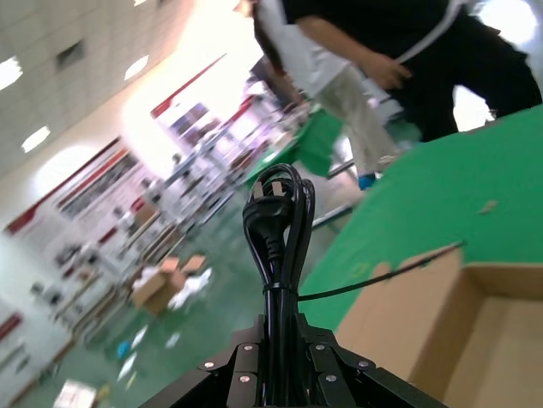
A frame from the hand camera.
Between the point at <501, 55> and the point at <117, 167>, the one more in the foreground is the point at <501, 55>.
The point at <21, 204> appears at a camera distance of 6.0 m.
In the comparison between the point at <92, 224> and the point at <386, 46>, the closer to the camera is the point at <386, 46>.
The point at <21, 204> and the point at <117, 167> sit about 1.8 m from each other.
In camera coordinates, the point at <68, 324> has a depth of 6.1 m.
